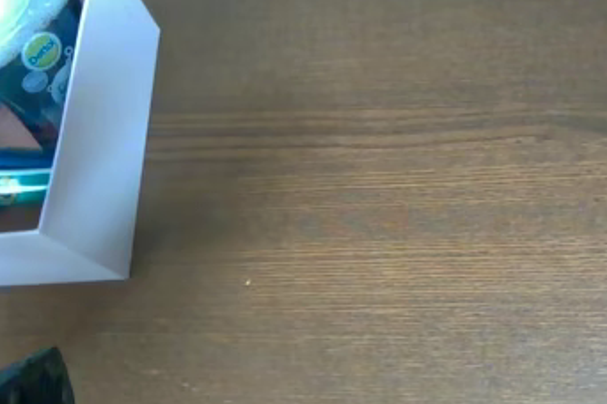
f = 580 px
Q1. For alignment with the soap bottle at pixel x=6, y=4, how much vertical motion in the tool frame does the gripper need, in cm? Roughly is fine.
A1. up: 3

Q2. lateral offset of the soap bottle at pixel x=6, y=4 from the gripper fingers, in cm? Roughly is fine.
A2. left: 18

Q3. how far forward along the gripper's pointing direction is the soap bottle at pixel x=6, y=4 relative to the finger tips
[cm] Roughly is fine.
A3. 23

